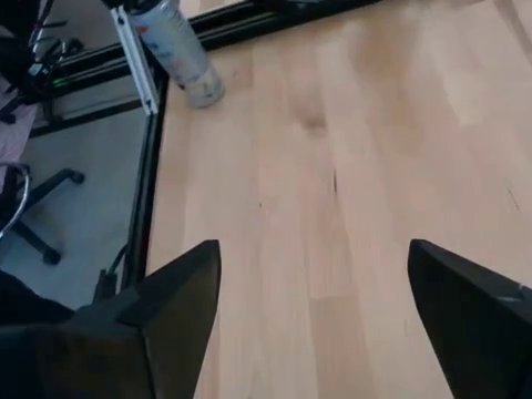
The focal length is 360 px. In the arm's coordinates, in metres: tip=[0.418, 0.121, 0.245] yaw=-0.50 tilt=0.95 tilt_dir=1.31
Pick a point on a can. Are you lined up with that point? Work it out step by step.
Can: pixel (159, 22)
Going straight down, the gripper lands at: (386, 364)
Offset right in the image ≈ -0.187 m
Offset up in the image ≈ 0.334 m
Image right, in the arm's axes = (cos(yaw), sin(yaw)) = (cos(-0.50), sin(-0.50)) = (0.878, -0.479)
Image up, in the arm's axes = (-sin(yaw), cos(yaw)) = (0.479, 0.878)
Move = offset right · image right + offset up · image up = -0.187 · (0.878, -0.479) + 0.334 · (0.479, 0.878) = (-0.004, 0.383) m
Goal = tip + move = (0.418, 0.121) + (-0.004, 0.383) = (0.414, 0.504) m
Distance to move = √((-0.004)² + 0.383²) = 0.383 m
Lined up (within 0.02 m)? 0.383 ≥ 0.02, so no
